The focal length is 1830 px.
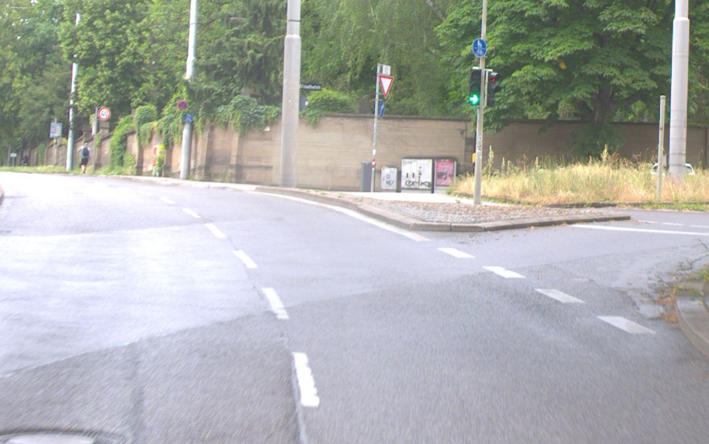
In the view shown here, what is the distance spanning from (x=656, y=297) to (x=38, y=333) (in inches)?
292

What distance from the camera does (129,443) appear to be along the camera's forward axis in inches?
402

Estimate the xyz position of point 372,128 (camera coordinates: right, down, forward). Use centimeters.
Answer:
(68, -342, 6772)

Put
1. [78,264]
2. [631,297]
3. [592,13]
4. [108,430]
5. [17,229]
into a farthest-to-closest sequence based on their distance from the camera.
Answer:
[592,13] → [17,229] → [78,264] → [631,297] → [108,430]

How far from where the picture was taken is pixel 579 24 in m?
60.2

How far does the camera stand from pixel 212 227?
29.1 meters

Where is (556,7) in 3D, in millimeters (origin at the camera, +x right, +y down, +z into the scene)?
(6979, -7349, 63170)

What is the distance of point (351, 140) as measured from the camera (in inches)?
2674

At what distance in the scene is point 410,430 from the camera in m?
10.7

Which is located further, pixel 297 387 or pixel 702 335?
pixel 702 335

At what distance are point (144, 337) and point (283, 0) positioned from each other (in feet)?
182

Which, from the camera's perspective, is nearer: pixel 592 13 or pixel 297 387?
pixel 297 387

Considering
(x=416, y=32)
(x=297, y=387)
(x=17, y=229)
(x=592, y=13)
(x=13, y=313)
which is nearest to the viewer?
(x=297, y=387)

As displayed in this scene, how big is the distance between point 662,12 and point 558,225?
1127 inches

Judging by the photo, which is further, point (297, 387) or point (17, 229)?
point (17, 229)

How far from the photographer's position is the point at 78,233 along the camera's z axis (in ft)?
87.2

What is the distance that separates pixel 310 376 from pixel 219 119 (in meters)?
58.2

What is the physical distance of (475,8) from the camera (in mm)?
63124

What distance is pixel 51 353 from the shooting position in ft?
45.4

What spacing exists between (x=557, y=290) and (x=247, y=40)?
49763mm

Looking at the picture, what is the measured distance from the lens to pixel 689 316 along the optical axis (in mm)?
17889

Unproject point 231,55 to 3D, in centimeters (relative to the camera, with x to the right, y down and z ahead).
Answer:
(-477, -642, 7124)

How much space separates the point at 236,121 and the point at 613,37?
47.7 feet
